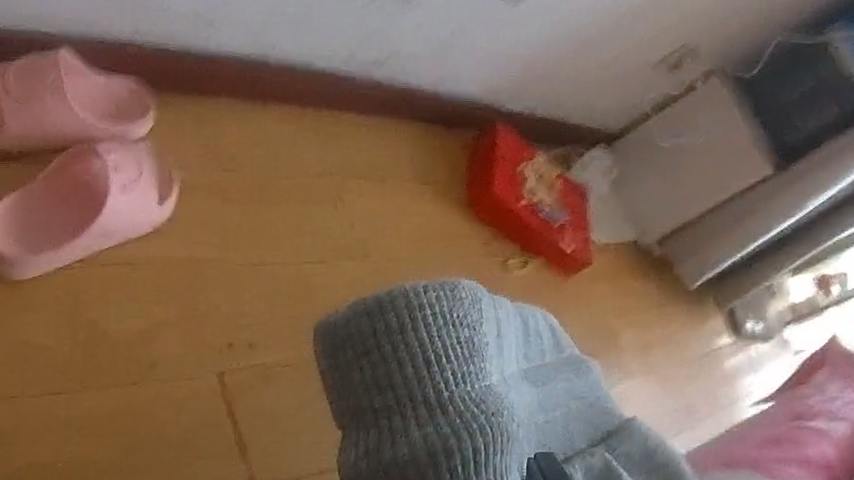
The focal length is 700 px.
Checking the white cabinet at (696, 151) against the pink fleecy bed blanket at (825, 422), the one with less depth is the pink fleecy bed blanket.
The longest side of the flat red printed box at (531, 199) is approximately 273 mm.
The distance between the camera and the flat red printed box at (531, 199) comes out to 1149 mm.
